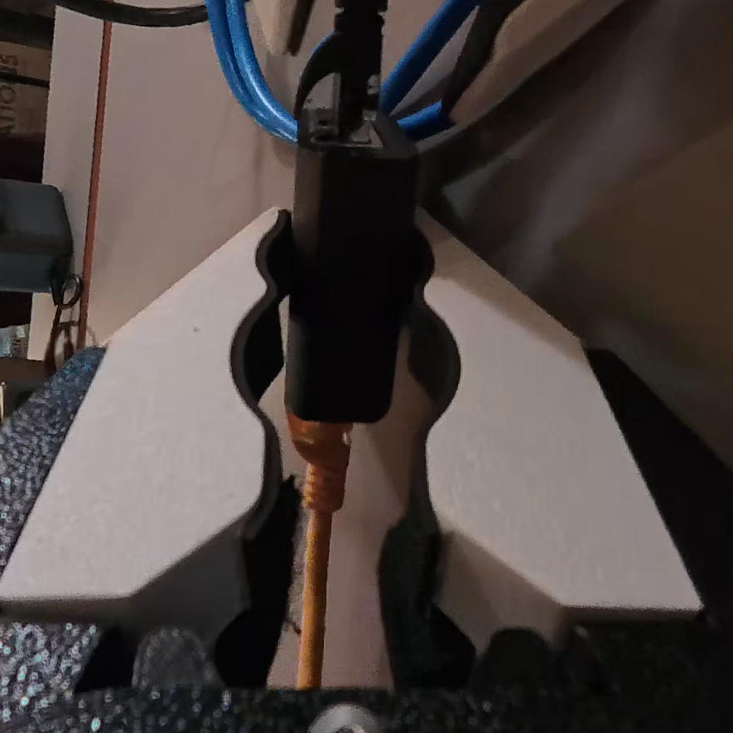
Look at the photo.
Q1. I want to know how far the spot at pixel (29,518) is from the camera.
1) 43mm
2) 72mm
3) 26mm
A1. 2

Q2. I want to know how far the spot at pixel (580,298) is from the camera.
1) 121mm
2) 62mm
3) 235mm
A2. 1

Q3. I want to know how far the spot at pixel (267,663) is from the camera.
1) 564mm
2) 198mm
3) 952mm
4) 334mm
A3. 2

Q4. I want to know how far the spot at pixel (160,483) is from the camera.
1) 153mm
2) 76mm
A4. 2

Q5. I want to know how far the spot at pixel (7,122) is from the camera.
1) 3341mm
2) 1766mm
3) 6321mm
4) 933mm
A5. 1

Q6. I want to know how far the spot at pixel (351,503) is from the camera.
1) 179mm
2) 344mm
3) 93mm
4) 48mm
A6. 1

